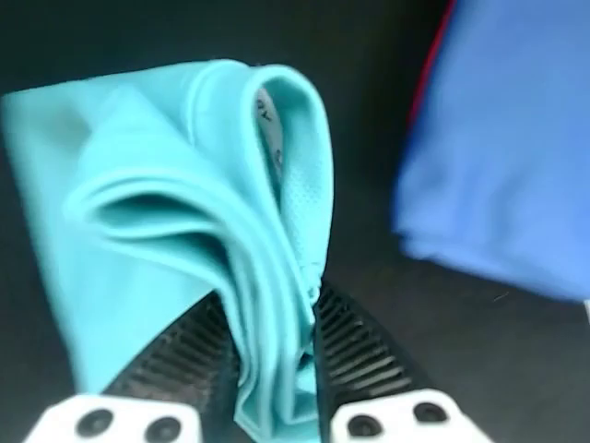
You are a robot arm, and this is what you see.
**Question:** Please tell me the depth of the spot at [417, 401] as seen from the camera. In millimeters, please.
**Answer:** 78 millimeters.

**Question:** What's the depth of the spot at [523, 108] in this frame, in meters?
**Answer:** 0.158 meters.

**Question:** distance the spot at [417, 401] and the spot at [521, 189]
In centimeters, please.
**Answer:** 11.2 centimeters.

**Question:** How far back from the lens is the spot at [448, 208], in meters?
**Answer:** 0.163 meters.

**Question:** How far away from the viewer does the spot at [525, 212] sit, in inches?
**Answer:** 6.3 inches.

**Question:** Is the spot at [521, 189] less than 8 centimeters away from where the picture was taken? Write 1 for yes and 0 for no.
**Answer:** 0

